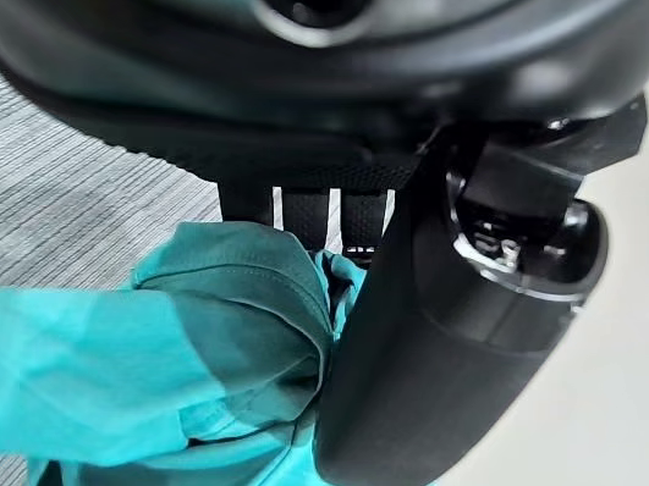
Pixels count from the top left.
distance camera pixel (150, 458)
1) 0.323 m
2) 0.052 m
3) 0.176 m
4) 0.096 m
4) 0.096 m
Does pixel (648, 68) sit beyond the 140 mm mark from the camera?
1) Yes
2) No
2) No
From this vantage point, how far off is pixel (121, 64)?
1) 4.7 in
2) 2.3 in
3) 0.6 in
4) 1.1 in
2) 2.3 in
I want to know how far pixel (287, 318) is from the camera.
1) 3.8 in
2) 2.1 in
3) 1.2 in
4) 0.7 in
1) 3.8 in
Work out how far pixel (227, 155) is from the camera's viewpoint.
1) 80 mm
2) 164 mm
1) 80 mm
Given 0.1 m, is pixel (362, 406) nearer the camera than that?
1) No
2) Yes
2) Yes
